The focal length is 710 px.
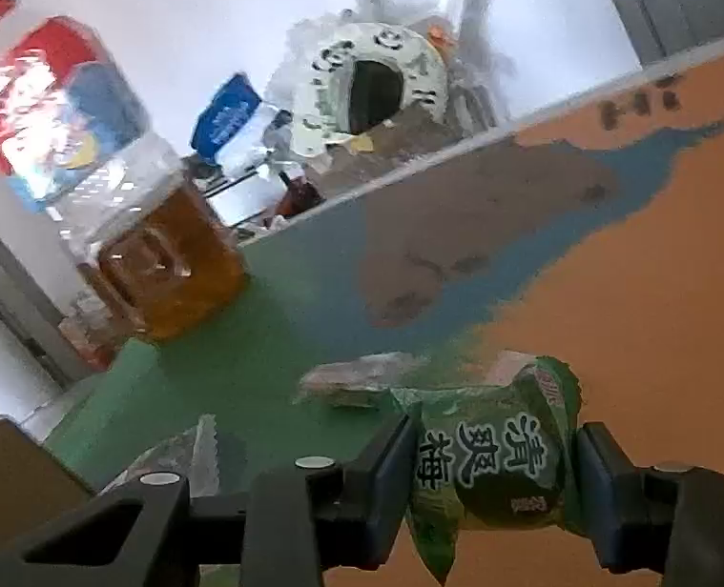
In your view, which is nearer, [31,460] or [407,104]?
[31,460]

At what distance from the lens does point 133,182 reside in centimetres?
46.8

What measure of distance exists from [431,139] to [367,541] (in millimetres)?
1667

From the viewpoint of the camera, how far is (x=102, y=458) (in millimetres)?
441

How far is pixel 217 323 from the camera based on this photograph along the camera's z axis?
496 millimetres

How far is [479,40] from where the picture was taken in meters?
1.792

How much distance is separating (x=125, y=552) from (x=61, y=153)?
431 millimetres

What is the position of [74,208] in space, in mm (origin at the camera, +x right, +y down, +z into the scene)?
(-203, -57, 469)

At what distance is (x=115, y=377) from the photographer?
53.7 centimetres

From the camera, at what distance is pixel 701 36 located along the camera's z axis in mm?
1617

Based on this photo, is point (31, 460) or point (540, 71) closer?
point (31, 460)

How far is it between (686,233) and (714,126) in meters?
0.091

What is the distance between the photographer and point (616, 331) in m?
0.262

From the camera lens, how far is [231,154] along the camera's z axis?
2.089 metres

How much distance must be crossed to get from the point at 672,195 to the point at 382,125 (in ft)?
4.696

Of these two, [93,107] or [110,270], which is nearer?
[93,107]

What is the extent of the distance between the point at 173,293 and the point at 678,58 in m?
0.382

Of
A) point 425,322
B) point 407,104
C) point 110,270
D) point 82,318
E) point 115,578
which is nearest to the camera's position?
point 115,578

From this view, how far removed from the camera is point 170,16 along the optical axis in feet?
6.574

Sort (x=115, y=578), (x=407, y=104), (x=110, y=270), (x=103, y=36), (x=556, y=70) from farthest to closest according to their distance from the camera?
(x=103, y=36) > (x=556, y=70) > (x=407, y=104) > (x=110, y=270) > (x=115, y=578)

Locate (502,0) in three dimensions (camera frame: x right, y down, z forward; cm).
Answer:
(34.6, -76.4, 172.0)

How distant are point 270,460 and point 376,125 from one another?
4.876 ft

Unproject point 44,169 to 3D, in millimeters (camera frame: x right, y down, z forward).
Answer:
(-222, -82, 452)
